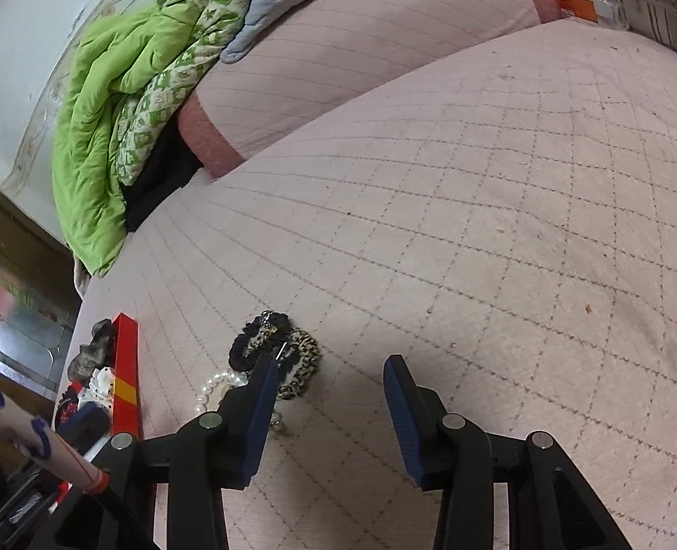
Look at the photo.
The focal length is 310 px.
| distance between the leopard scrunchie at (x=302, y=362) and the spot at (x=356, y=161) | 8in |
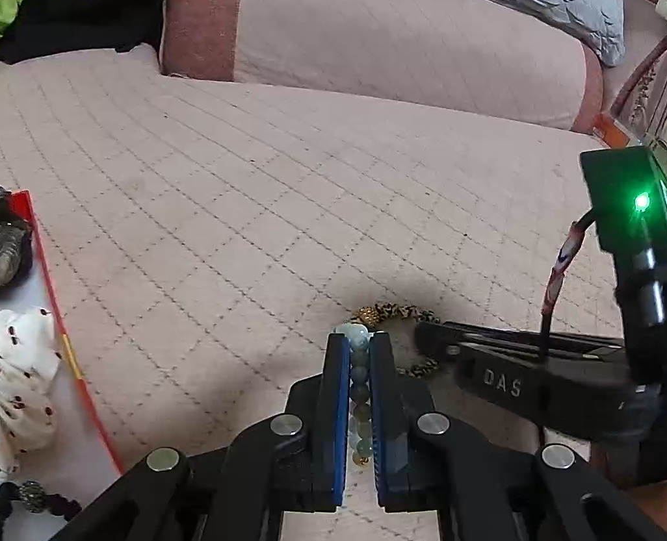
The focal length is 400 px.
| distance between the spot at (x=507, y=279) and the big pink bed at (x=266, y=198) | 8in |
